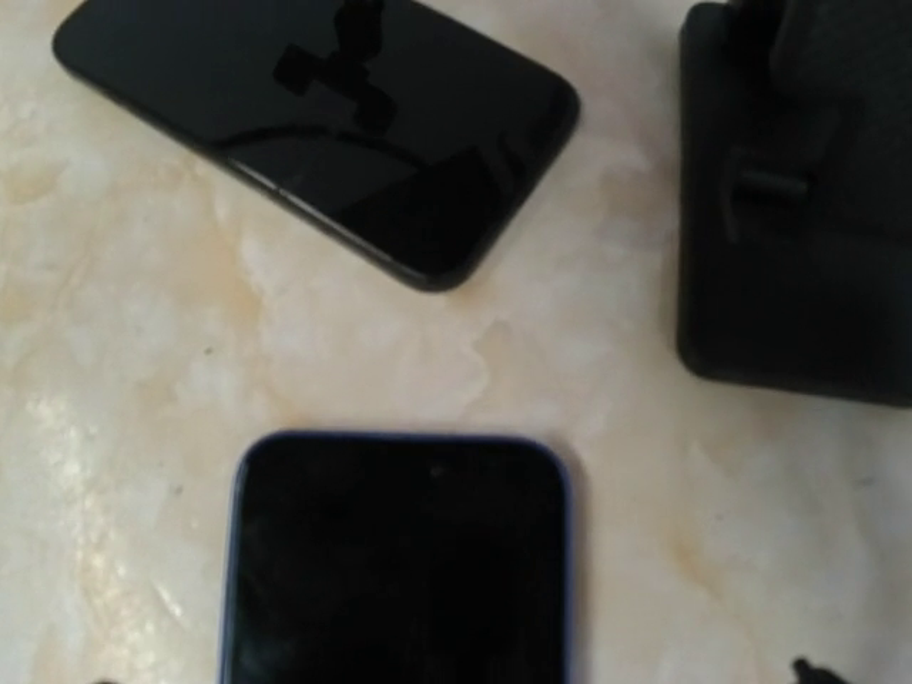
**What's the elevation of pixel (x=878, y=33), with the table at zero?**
7.4 centimetres

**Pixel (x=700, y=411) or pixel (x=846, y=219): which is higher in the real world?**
pixel (x=846, y=219)

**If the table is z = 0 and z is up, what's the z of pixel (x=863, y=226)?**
3.9 centimetres

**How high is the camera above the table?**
16.0 centimetres

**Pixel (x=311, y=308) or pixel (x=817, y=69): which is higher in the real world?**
pixel (x=817, y=69)

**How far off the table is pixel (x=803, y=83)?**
6.2 centimetres

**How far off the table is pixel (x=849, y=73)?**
6.6 centimetres

